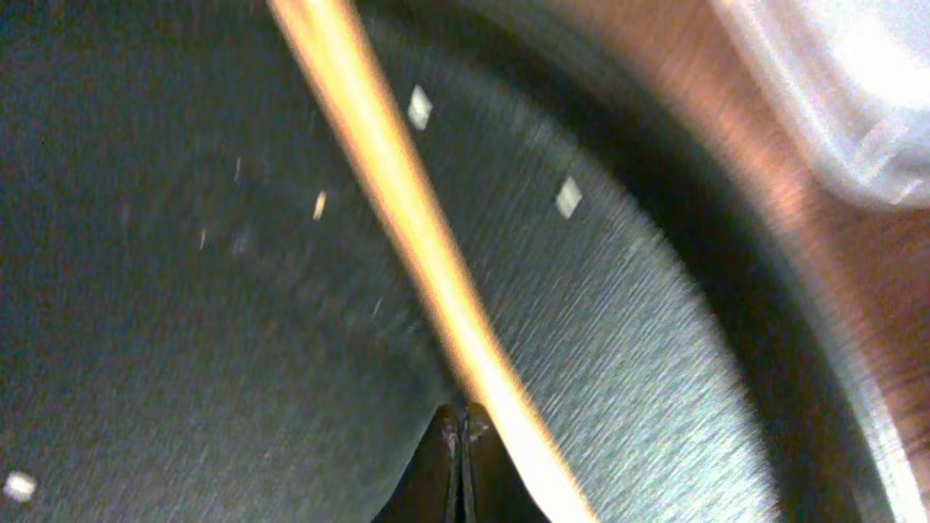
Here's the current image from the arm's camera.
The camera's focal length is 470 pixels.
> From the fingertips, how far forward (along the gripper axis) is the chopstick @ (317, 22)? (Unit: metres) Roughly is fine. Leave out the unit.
0.06
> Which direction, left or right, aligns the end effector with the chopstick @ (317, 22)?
left
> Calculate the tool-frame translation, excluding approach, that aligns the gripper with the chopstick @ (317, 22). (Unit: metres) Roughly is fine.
0.03 to the left, 0.07 up
